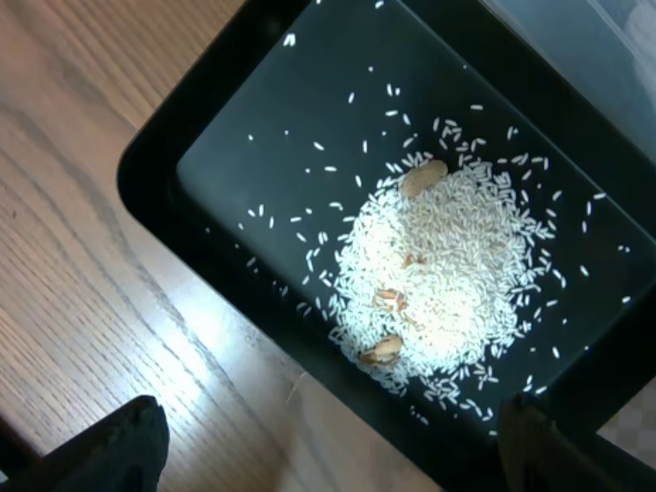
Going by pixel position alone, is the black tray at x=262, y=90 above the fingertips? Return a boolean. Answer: True
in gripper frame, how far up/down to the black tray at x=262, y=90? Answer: Up: 4.2 cm
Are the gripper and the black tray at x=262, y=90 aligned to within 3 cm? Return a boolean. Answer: False
